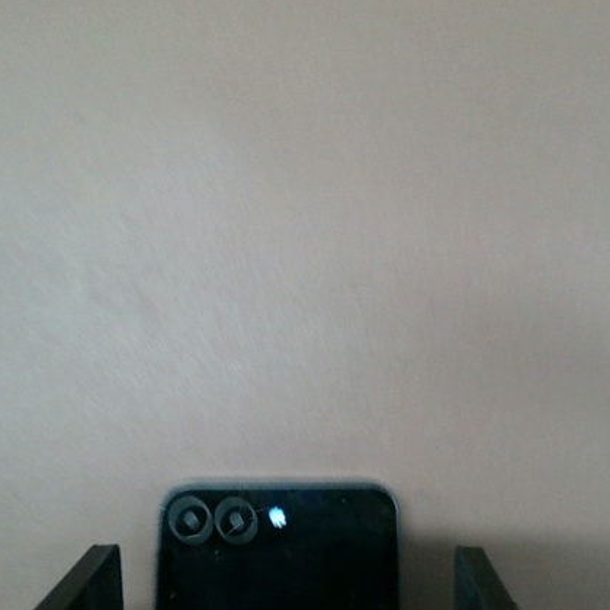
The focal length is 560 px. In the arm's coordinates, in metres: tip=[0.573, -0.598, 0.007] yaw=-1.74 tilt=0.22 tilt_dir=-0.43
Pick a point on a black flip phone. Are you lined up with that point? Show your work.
Black flip phone: at (278, 587)
Where the gripper would land: (289, 553)
Offset right in the image ~ -0.003 m
Offset up in the image ~ -0.010 m
Image right, in the arm's axes = (cos(yaw), sin(yaw)) = (cos(-1.74), sin(-1.74)) = (-0.168, -0.986)
Image up, in the arm's axes = (-sin(yaw), cos(yaw)) = (0.986, -0.168)
Move = offset right * image right + offset up * image up = -0.003 * (-0.168, -0.986) + (-0.010) * (0.986, -0.168) = (-0.009, 0.005) m
Target = tip + move = (0.573, -0.598) + (-0.009, 0.005) = (0.564, -0.593) m
Length of the move = sqrt((-0.009)**2 + 0.005**2) = 0.010 m
Lined up (within 0.02 m)? 0.010 < 0.02, so yes
